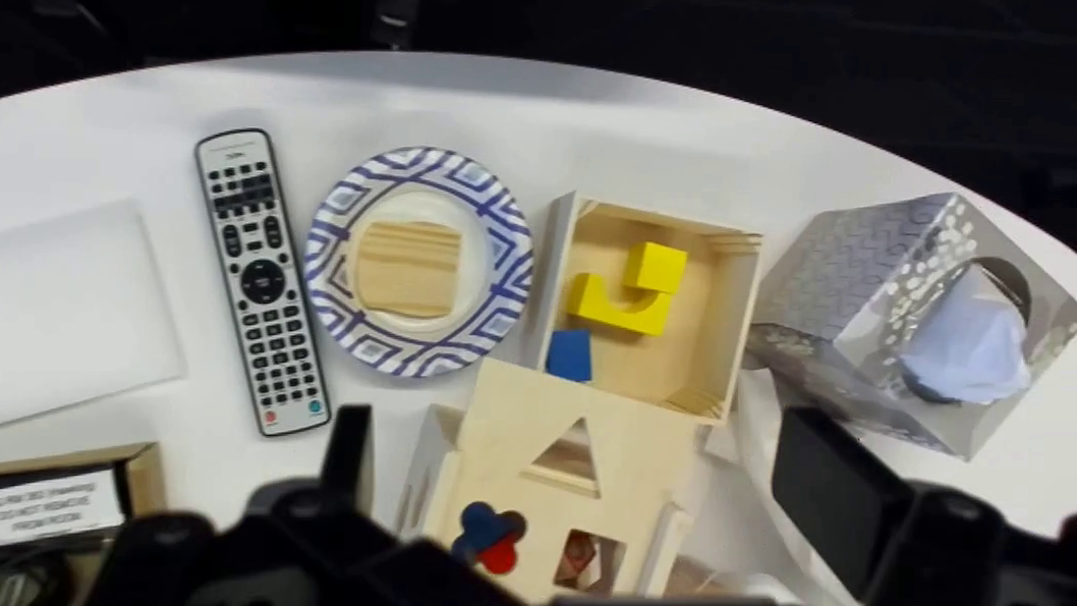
In a NumPy image array indexed as img[row, col] with row 0 at the top, is the row index of the remote larger than that of the yellow block at x=654, y=268? Answer: no
In the camera image, is it false that the remote isn't on the yellow block at x=654, y=268's left? Answer: yes
